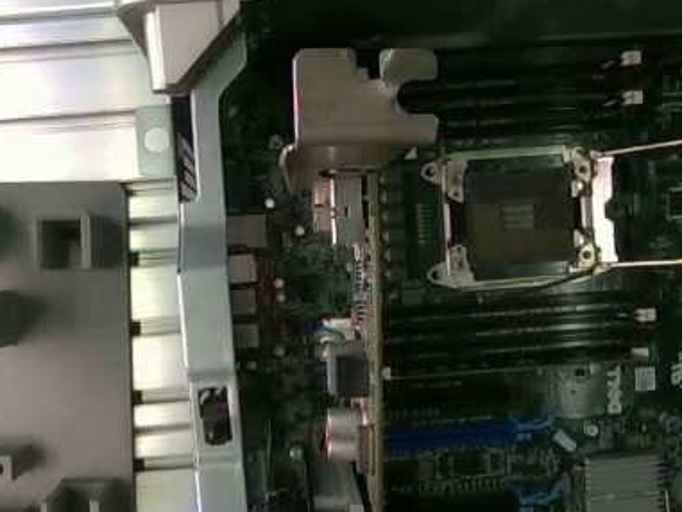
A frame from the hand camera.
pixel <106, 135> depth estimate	395 millimeters
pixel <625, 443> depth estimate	396 millimeters
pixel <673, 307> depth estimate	399 millimeters
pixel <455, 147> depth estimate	390 millimeters
